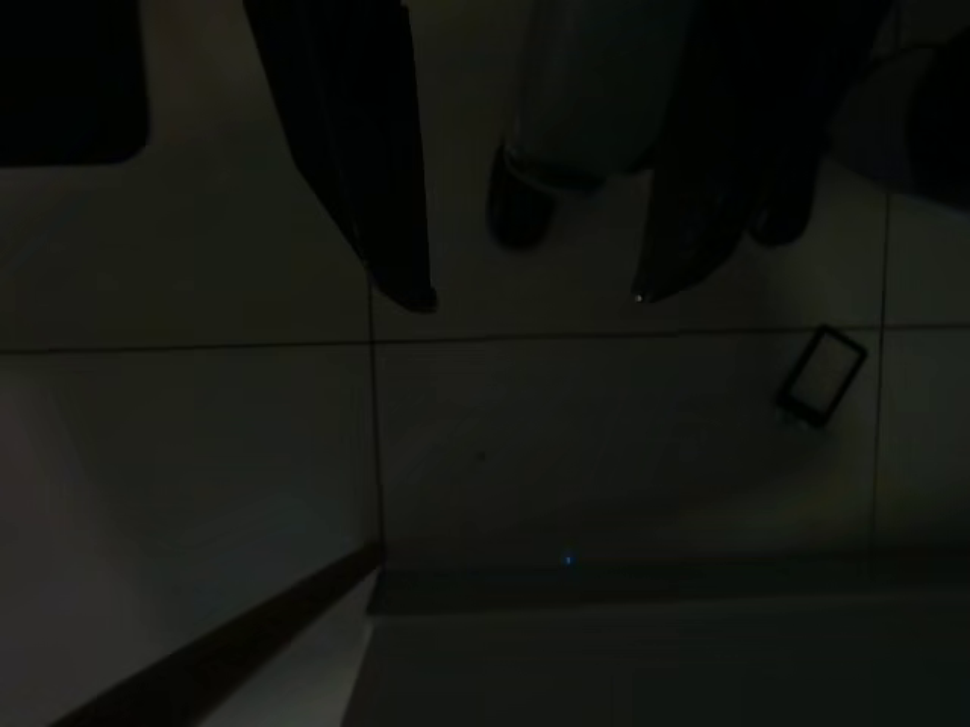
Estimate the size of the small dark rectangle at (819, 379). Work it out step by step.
Physical size ≈ 10.5 cm
Opposite edges: (797, 416), (845, 338)
Apparent size = sqrt((845 - 797)^2 + (416 - 338)^2) = 92 px
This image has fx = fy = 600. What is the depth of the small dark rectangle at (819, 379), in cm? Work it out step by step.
Distance from the camera = focal length * physical size / apparent size = 600 * 10.5 / 92 = 68.5 cm
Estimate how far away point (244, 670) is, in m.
0.421
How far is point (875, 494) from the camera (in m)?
0.715
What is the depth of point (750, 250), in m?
0.678
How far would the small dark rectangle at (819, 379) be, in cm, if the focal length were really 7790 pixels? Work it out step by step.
Distance from the camera = focal length * physical size / apparent size = 7790 * 10.5 / 92 = 889.1 cm
